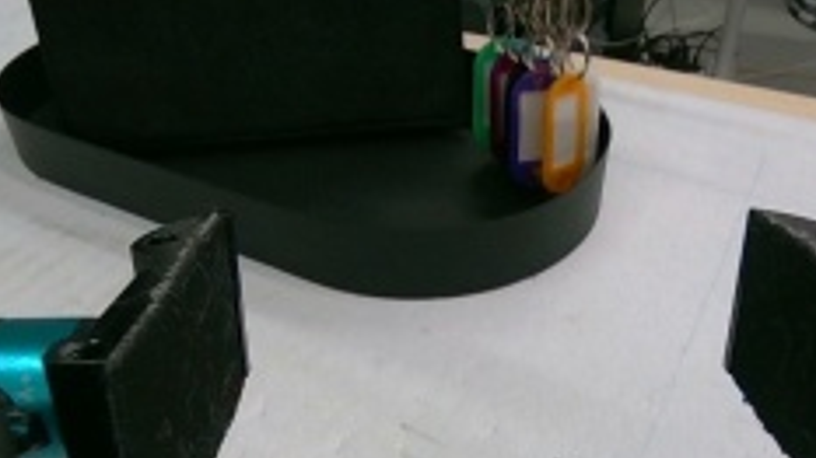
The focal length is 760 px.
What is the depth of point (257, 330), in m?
0.26
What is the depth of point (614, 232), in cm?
29.9
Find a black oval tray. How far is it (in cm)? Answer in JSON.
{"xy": [460, 242], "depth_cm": 25.4}
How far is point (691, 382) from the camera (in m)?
0.23
